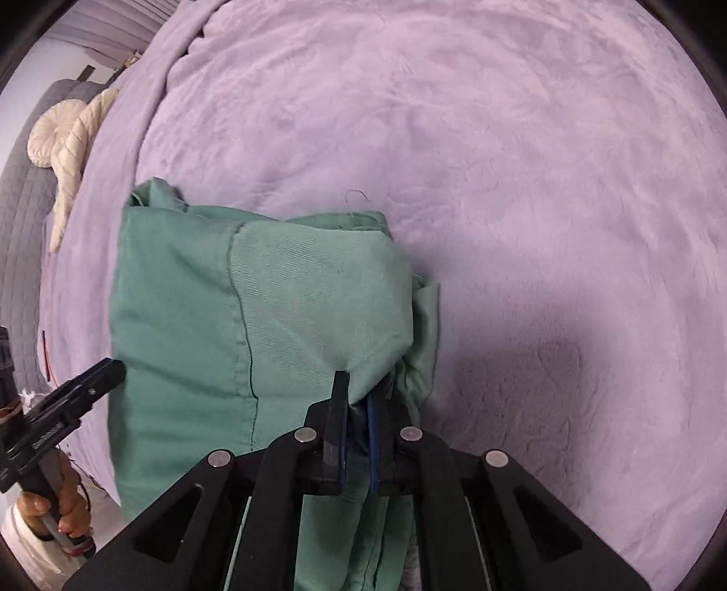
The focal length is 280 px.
In the comparison between pixel (x=393, y=268) and pixel (x=137, y=172), the closer to the camera is pixel (x=393, y=268).
Pixel (x=399, y=311) lies at roughly 0.103 m from the camera.
The Euclidean distance from pixel (x=393, y=268) to pixel (x=137, y=172) measures 0.362 m.
Pixel (x=398, y=120) is at a depth of 0.129 m.
